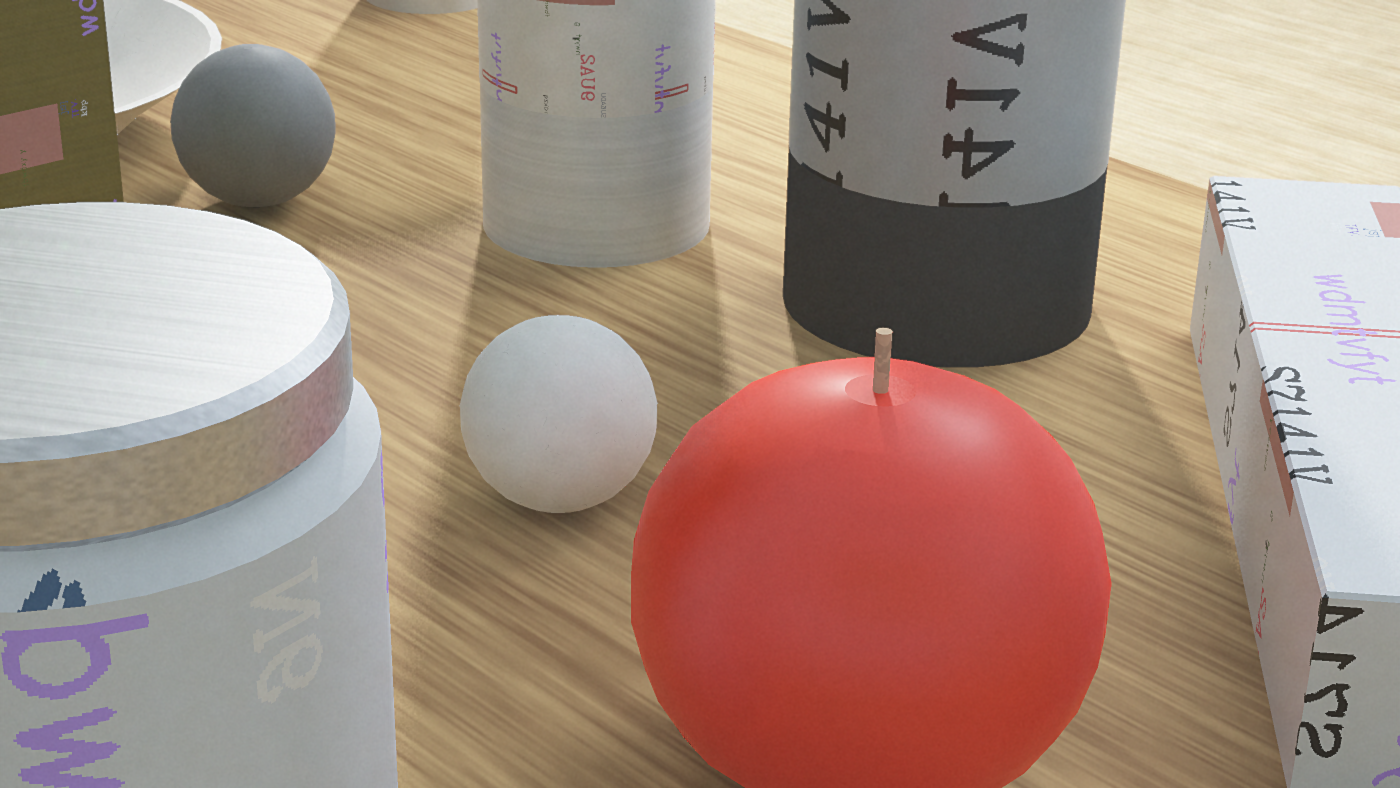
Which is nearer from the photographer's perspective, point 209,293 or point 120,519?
point 120,519

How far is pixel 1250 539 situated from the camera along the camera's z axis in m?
0.438

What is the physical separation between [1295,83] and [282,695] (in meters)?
2.687

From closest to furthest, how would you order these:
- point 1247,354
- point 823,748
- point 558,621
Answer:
point 823,748, point 558,621, point 1247,354

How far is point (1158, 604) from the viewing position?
43.6cm

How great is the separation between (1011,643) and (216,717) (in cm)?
12.1

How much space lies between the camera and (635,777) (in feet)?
1.258

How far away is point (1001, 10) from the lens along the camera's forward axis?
0.489 metres

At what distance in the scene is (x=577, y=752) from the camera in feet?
1.278

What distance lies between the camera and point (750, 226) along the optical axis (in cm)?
60.2

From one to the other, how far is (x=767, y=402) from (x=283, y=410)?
100mm

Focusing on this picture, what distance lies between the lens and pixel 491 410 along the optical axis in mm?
443

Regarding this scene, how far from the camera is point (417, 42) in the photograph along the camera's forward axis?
0.735 metres

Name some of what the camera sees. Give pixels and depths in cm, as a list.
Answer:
- ball (558, 413): 43.9 cm

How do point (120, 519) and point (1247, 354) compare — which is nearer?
point (120, 519)

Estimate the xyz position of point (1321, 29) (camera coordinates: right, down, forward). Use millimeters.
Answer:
(826, -485, 3022)

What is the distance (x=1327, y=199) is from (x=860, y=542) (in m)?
0.228

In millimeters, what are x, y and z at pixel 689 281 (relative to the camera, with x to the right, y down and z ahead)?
(-3, -28, 569)
